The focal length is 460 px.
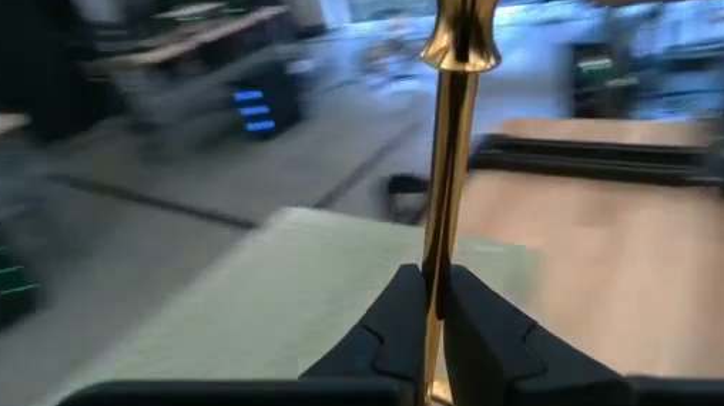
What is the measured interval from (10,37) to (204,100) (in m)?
1.44

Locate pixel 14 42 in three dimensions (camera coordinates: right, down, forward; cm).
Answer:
(-262.1, -122.0, 366.1)

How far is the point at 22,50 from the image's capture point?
12.127ft

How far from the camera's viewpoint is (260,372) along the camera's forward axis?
0.28 m

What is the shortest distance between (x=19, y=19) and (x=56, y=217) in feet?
5.04

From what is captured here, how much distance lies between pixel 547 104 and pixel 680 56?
806mm

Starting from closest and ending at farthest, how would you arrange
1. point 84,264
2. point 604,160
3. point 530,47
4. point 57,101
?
1. point 604,160
2. point 84,264
3. point 57,101
4. point 530,47

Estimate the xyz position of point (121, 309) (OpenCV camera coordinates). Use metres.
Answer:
(-1.156, 0.517, 2.288)

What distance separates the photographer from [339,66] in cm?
513.7

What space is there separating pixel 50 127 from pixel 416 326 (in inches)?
184.02

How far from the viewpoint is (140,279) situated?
2.49 metres

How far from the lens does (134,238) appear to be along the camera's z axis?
2.95 meters

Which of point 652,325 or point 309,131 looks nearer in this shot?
point 652,325

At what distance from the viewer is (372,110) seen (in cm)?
402.2

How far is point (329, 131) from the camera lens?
12.547 feet

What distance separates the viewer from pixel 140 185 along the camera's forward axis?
12.277 ft

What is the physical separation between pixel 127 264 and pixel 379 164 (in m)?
1.60

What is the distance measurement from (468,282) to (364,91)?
4560 millimetres

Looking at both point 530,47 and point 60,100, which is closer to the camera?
point 60,100

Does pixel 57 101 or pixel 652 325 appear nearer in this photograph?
pixel 652 325

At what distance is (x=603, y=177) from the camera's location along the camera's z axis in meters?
0.63

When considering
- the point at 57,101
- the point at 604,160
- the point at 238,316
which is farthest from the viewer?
the point at 57,101

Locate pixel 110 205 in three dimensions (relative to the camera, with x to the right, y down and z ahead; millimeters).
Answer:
(-1847, 22, 3509)
